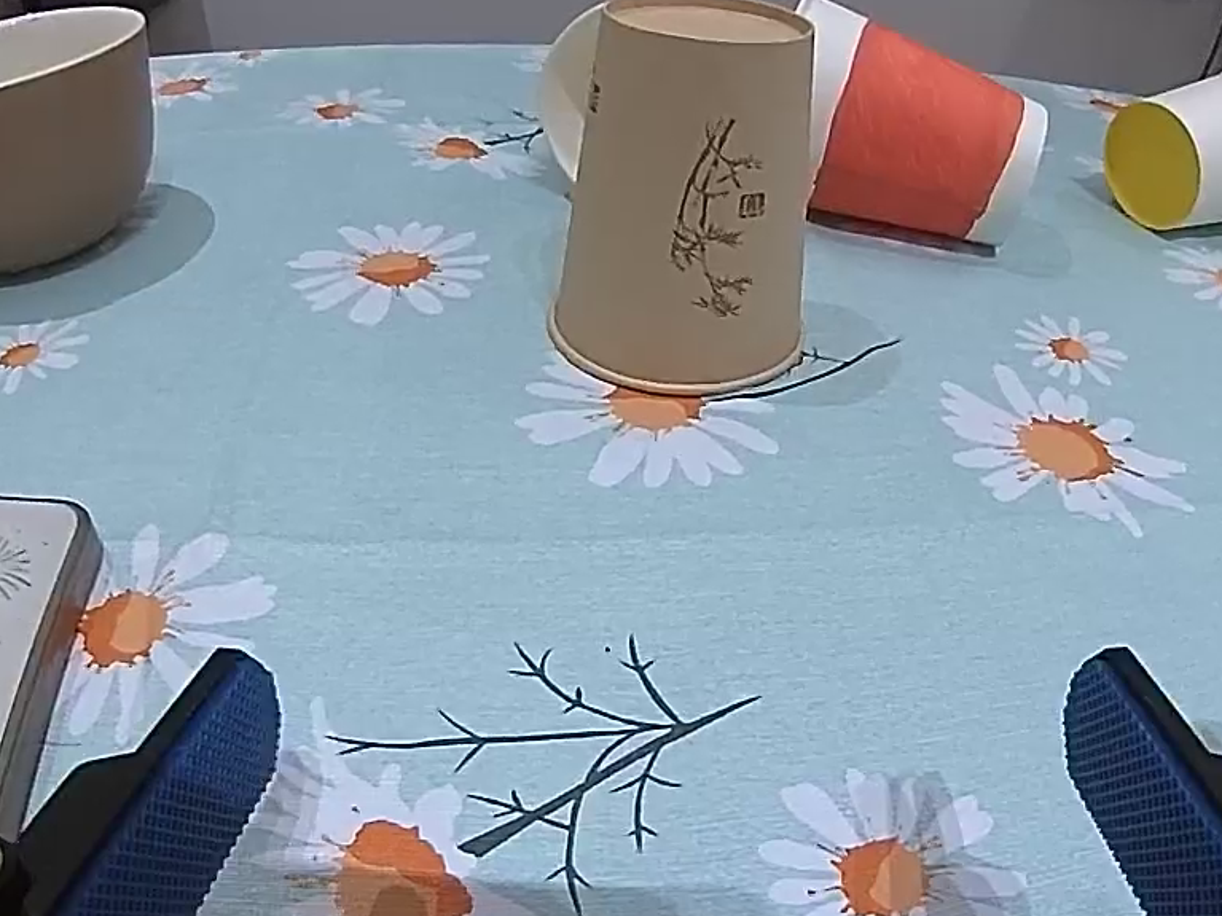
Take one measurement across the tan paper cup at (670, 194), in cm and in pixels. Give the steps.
Actual size ≈ 5.9 cm
Edge pixels: (567, 197), (814, 190)
Size in the image = √((814 - 567)² + (197 - 190)²) = 247 px
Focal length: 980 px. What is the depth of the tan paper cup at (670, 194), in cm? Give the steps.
Depth = focal length · actual size / size in the image = 980 · 5.9 / 247 = 23.4 cm
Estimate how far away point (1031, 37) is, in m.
1.03
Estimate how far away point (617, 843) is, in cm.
14.0
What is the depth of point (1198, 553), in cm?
20.4
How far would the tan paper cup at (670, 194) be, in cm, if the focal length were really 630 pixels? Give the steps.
Depth = focal length · actual size / size in the image = 630 · 5.9 / 247 = 15.0 cm
